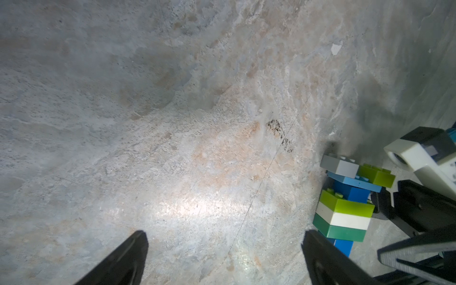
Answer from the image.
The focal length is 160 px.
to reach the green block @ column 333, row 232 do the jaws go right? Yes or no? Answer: yes
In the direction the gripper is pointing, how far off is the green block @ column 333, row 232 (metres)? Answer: around 0.095 metres
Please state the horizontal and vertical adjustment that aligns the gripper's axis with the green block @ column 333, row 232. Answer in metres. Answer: 0.160 metres right / 0.126 metres down
